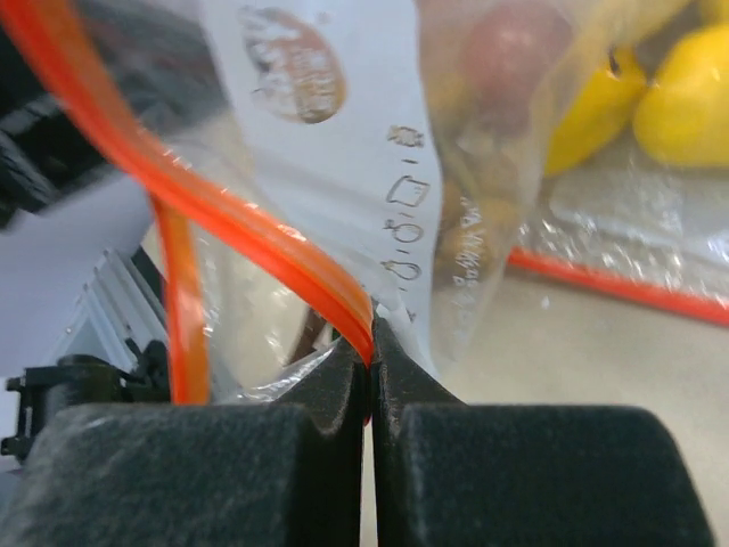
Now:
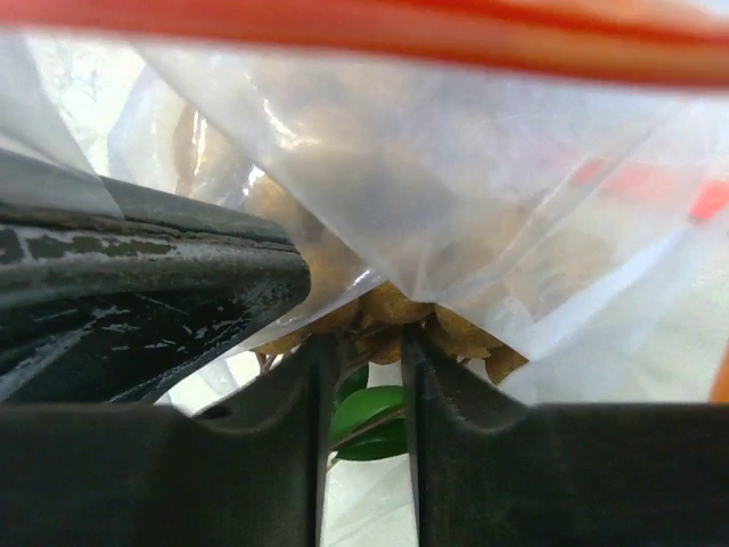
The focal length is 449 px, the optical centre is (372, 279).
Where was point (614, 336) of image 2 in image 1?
[649, 382]
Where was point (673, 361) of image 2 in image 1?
[686, 401]
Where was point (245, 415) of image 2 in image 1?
on the gripper
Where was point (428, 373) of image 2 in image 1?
on the gripper
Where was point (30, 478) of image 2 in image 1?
on the gripper
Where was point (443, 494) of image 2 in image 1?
on the gripper
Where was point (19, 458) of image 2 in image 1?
on the gripper
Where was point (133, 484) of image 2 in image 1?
on the gripper
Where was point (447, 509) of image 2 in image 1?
on the gripper
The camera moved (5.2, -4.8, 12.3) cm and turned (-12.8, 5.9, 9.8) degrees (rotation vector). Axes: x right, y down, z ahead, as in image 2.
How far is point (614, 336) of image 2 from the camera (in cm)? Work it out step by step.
In image 1: (649, 382)
Lens distortion: small
Corrected for the turn = (649, 382) rotated by (12.8, -5.9, -9.8) degrees = (590, 236)
Shift in y = 236 - 336 = -100 px
Pixels from centre = 236 - 279 = -43 px
Depth = (focal length × move down - pixels from centre × move ahead) / shift = (449 × (-4.8) - (-43) × 12.3) / (-100) = (-2155.2 - (-528.9)) / (-100) = -1626.3 / (-100) = 16.3 cm
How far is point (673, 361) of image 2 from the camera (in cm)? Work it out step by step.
In image 1: (686, 401)
Lens distortion: small
Corrected for the turn = (686, 401) rotated by (12.8, -5.9, -9.8) degrees = (622, 248)
Shift in y = 248 - 361 = -113 px
Pixels from centre = 248 - 279 = -31 px
Depth = (focal length × move down - pixels from centre × move ahead) / shift = (449 × (-4.8) - (-31) × 12.3) / (-113) = (-2155.2 - (-381.3)) / (-113) = -1773.9 / (-113) = 15.7 cm
